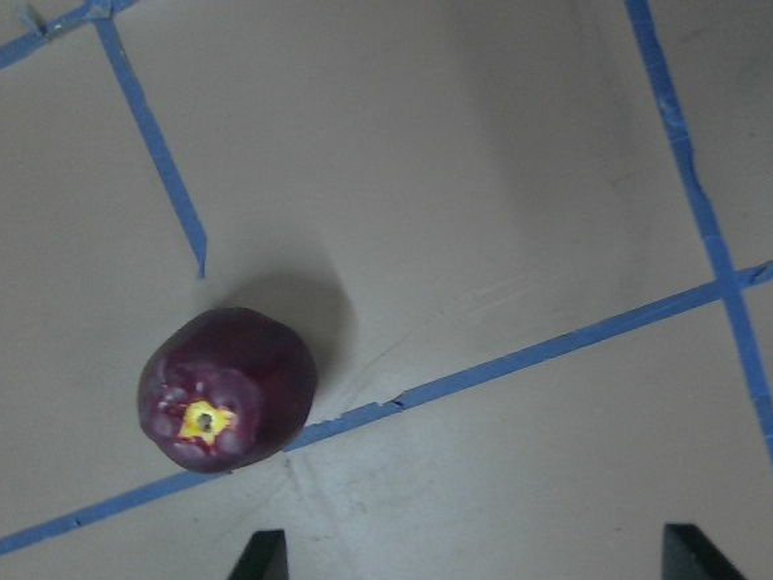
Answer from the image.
Align with the dark maroon apple: left or right?
=> left
How much distance separates the camera from the dark maroon apple, in millimetres?
=> 255
